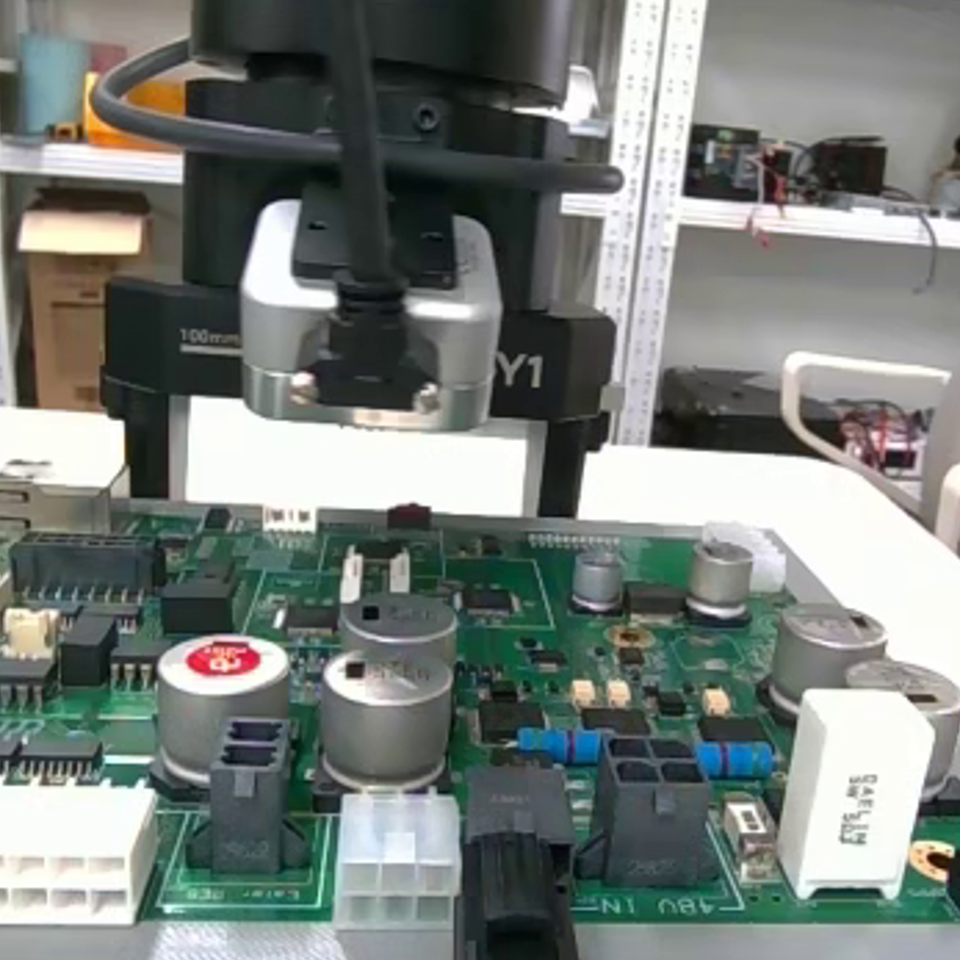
How long is the white block at pixel (856, 781) physically?
29 mm
Ignore everything else; how wide is the white block at pixel (856, 781)?
17 mm
What is the distance between the camera and the white block at pixel (856, 781)?
147 mm
